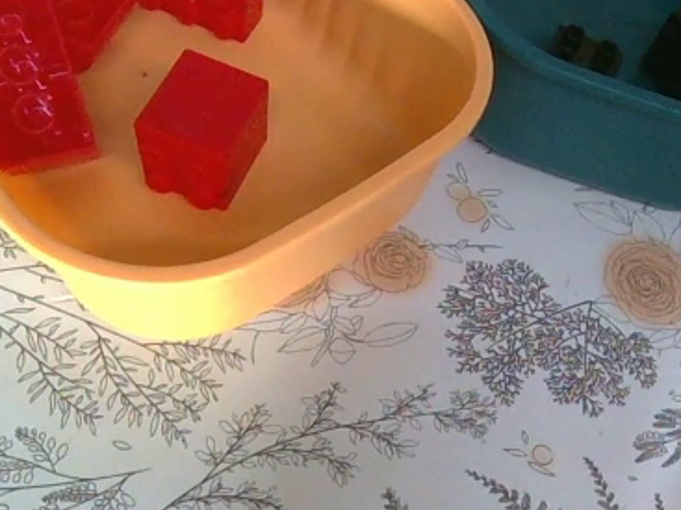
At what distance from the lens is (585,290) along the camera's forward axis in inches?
10.90

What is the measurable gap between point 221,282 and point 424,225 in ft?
0.355

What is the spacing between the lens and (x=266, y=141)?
0.292 m

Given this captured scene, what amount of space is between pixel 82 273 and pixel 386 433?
0.109m

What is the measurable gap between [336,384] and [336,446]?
0.022 metres

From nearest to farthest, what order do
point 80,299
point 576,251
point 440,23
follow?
point 80,299 < point 440,23 < point 576,251

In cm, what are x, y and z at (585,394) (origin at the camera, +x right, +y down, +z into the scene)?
(8.9, 5.1, 25.3)

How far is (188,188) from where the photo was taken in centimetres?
26.6

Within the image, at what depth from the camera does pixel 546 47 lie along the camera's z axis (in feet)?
1.117

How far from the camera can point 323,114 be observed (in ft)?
0.989

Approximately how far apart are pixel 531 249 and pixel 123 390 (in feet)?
0.524

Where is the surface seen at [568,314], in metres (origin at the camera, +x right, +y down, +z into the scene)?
(0.088, 0.023, 0.270)

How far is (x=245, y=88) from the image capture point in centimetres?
26.1

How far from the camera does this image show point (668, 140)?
0.256 meters

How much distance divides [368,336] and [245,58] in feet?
0.433

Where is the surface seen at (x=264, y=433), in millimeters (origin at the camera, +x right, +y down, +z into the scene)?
(-25, 58, 235)

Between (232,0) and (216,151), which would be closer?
(216,151)

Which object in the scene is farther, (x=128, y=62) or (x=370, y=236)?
(x=128, y=62)

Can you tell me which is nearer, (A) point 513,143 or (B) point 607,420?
(B) point 607,420

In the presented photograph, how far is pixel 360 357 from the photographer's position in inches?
9.95

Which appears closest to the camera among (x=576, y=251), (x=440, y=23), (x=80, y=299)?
(x=80, y=299)

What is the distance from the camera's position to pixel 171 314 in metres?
0.214

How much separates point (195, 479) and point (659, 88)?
10.45 inches
